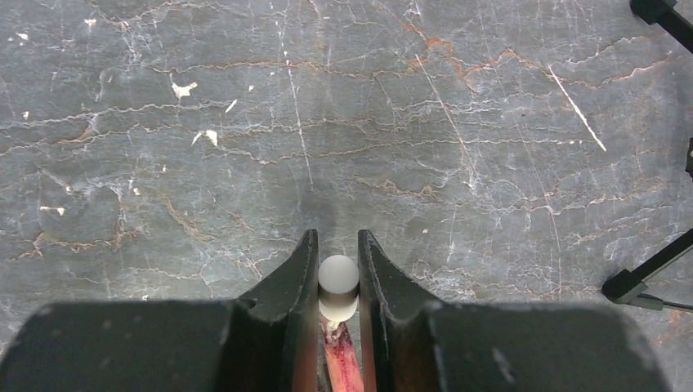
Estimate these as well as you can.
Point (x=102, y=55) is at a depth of 15.6 centimetres.
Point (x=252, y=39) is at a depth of 17.2 centimetres.
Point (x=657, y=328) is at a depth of 24.6 centimetres.
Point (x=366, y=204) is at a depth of 18.9 centimetres.
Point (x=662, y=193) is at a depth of 24.3 centimetres.
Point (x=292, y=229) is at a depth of 18.0 centimetres.
